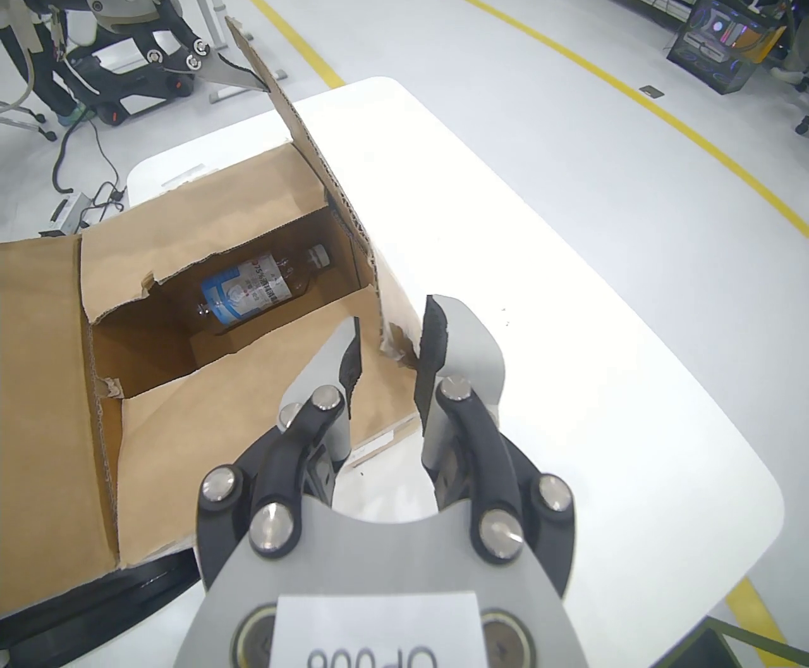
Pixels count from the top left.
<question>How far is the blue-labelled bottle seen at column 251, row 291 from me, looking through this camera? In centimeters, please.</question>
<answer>The blue-labelled bottle seen at column 251, row 291 appears at a camera distance of 36.1 cm.</answer>
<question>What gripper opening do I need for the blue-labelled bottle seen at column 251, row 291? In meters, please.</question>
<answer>The blue-labelled bottle seen at column 251, row 291 is roughly 0.061 m across.</answer>
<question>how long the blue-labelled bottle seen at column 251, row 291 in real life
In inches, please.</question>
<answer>Tip to tip, the blue-labelled bottle seen at column 251, row 291 measures about 7.1 in.</answer>
